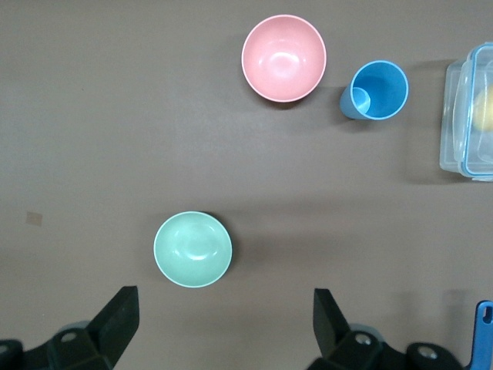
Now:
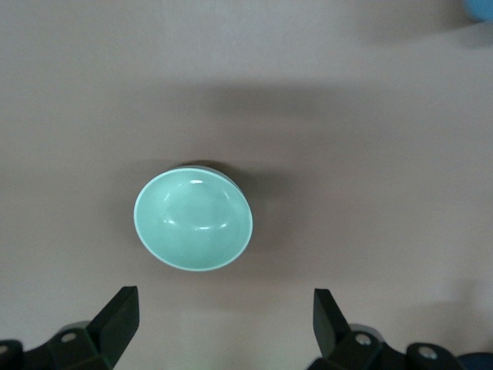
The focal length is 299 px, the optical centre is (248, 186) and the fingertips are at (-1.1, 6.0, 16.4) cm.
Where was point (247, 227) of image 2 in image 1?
[229, 255]
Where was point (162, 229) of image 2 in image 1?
[172, 257]
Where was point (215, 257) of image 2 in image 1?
[207, 276]
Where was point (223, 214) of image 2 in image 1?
[213, 247]
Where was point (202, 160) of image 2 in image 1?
[202, 210]
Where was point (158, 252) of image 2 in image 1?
[168, 274]
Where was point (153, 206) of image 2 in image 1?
[167, 240]
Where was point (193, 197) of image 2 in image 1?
[194, 236]
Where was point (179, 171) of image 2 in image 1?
[186, 214]
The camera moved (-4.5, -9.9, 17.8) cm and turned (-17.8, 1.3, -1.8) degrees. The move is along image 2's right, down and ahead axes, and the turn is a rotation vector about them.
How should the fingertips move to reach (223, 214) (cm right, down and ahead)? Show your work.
Same point in image 1: (213, 247)
Lens distortion: small
Corrected for the turn = (213, 247) rotated by (17.8, -1.3, 1.8) degrees = (206, 152)
Shift in y = 152 - 214 = -62 px
Pixels from centre = 152 - 186 = -34 px
Depth = (focal length · move down - pixels from centre · move ahead) / shift = (299 · (-9.9) - (-34) · 17.8) / (-62) = (-2960.1 - (-605.2)) / (-62) = -2354.9 / (-62) = 38.0 cm
Right of the camera = (x - centre x) · depth / focal length = (223 - 248) · 38.0 / 299 = -3.2 cm
Down from the camera = (y - centre y) · depth / focal length = (214 - 186) · 38.0 / 299 = 3.6 cm
From the fingertips = (right, down, depth) - fingertips = (-3.2, 3.6, 38.0) - (-1.1, 6.0, 16.4) = (-2.1, -2.4, 21.6) cm
Between the fingers? no
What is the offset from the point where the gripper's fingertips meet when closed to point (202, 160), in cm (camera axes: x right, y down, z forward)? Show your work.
Same point in image 1: (202, 210)
Lens distortion: small
Corrected for the turn = (202, 210) rotated by (17.8, -1.3, 1.8) degrees = (194, 114)
Shift in y = 114 - 160 = -46 px
Pixels from centre = 114 - 186 = -72 px
Depth = (focal length · move down - pixels from centre · move ahead) / shift = (299 · (-9.9) - (-72) · 17.8) / (-46) = (-2960.1 - (-1281.6)) / (-46) = -1678.5 / (-46) = 36.5 cm
Right of the camera = (x - centre x) · depth / focal length = (202 - 248) · 36.5 / 299 = -5.6 cm
Down from the camera = (y - centre y) · depth / focal length = (160 - 186) · 36.5 / 299 = -3.2 cm
From the fingertips = (right, down, depth) - fingertips = (-5.6, -3.2, 36.5) - (-1.1, 6.0, 16.4) = (-4.5, -9.2, 20.1) cm
Between the fingers? no
